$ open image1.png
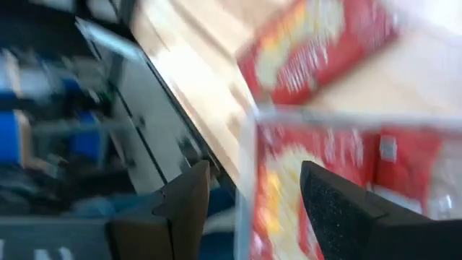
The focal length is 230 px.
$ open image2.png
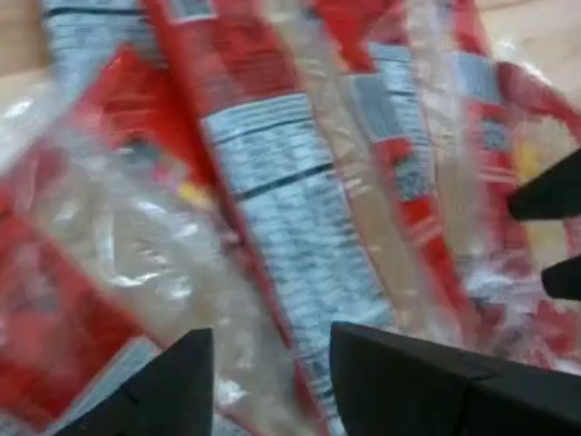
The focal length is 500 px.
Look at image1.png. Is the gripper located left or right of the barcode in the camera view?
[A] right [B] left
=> [B] left
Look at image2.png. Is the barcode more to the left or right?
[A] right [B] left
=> [B] left
